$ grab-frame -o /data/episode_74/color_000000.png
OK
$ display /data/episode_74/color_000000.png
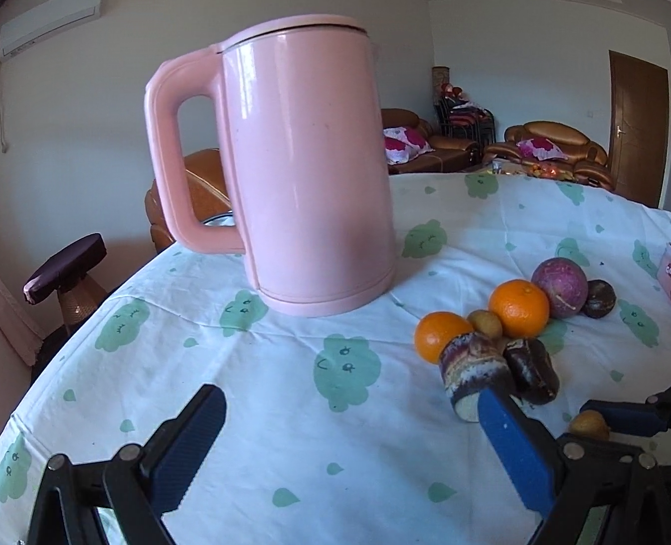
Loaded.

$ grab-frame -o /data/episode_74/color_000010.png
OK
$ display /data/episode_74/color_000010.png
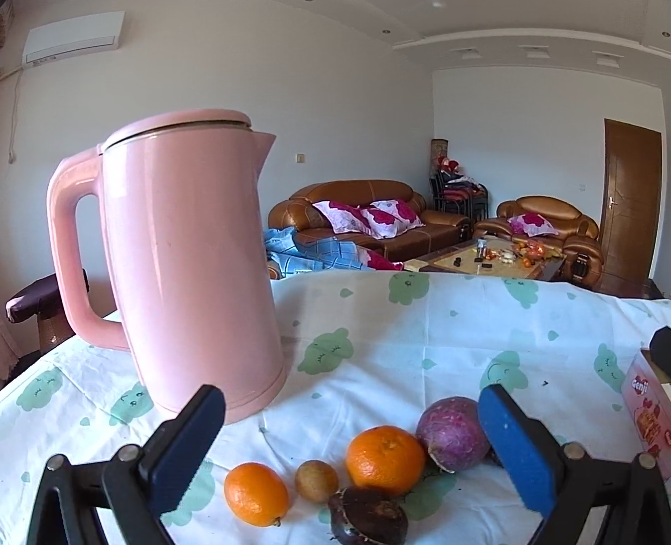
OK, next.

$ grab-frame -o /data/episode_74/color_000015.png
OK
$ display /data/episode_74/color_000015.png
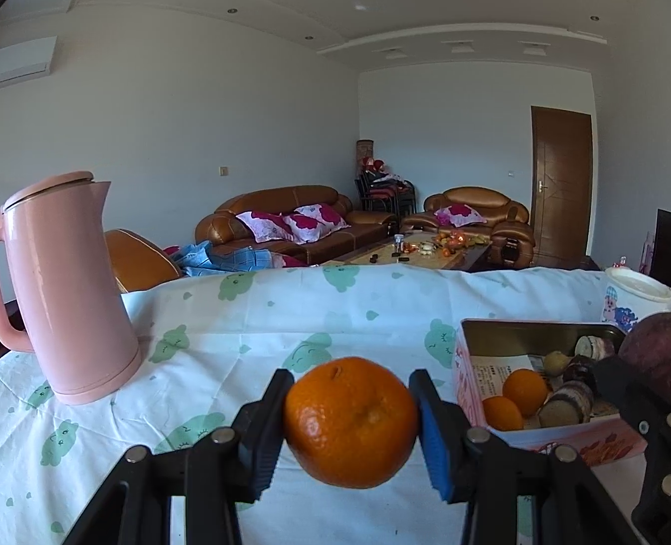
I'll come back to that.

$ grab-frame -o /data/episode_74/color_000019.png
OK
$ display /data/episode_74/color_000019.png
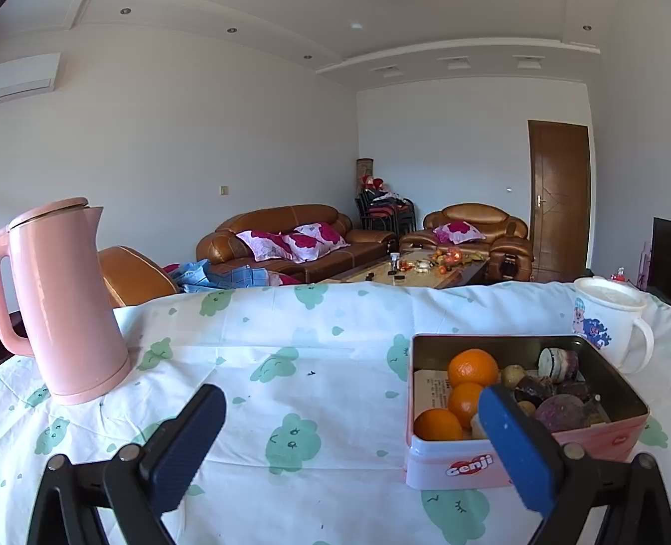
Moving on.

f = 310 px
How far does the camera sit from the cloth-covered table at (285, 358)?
335 mm
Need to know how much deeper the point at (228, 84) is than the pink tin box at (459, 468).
2472 mm
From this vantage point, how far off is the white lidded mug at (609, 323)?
212 mm
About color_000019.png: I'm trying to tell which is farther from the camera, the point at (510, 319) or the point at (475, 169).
The point at (475, 169)
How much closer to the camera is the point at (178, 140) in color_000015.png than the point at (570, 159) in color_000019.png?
756 mm
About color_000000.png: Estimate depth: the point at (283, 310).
254 mm
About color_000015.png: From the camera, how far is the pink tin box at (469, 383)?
193 mm
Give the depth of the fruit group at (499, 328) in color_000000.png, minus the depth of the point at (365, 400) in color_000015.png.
97 mm
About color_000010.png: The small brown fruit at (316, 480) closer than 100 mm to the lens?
No
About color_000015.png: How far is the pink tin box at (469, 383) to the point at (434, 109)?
4569 mm
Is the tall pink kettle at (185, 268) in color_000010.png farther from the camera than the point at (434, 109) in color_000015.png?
No
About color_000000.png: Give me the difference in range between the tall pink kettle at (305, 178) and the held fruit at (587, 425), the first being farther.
100 mm
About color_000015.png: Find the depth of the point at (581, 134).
2790 mm
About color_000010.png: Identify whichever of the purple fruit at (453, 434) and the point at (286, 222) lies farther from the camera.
The point at (286, 222)
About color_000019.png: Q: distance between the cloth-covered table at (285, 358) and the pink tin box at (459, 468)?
231 mm
